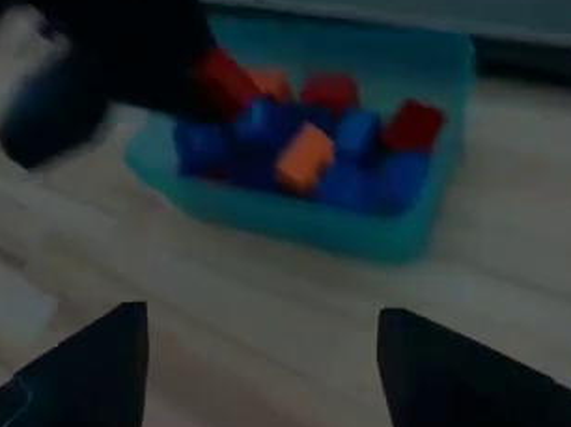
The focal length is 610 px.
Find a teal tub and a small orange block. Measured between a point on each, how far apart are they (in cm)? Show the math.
Teal tub: pixel (407, 62), depth ≈ 36.3 cm
Small orange block: pixel (308, 155), depth ≈ 34.9 cm
Gap in the image plane ≈ 8.4 cm
Depth gap = 36.3 - 34.9 = 1.4 cm
Distance = sqrt(gap in the image plane^2 + depth gap^2) = sqrt(8.4^2 + 1.4^2) = 8.5 cm
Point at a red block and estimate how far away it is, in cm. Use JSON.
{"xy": [413, 133], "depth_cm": 35.8}
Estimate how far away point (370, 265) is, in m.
0.354
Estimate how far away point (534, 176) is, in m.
0.345
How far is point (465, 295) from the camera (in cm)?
32.6
